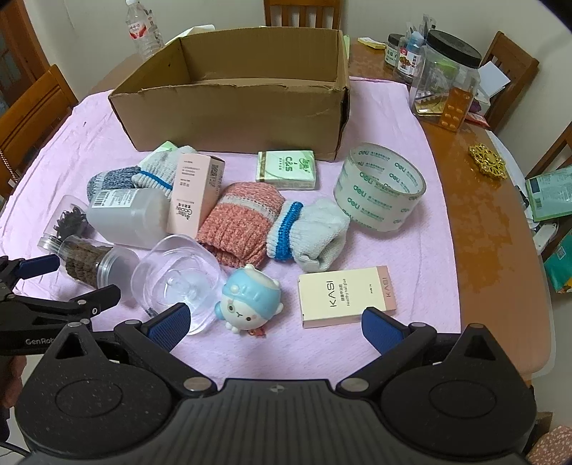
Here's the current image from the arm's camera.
[request] What is the Euclidean distance between point (285, 159) and point (466, 342)?
A: 0.19 metres B: 0.26 metres
[reply] B
[request] Which is farther out, point (416, 340) or point (321, 325)?
A: point (321, 325) B: point (416, 340)
[reply] A
[request] Need depth of point (285, 159) from the camera.
A: 0.03 metres B: 0.14 metres C: 0.29 metres D: 0.07 metres
[reply] C
[request] How much larger is the depth of point (97, 122) than that of point (258, 158)?
A: 0.14 metres B: 0.24 metres C: 0.08 metres
[reply] A
[request] Camera-to-point (466, 342) range?
A: 0.12 metres B: 0.07 metres
[reply] B
[request] How far apart, point to point, are point (416, 340) and point (97, 122)?
A: 0.66 metres B: 0.42 metres C: 0.26 metres D: 0.17 metres
[reply] A
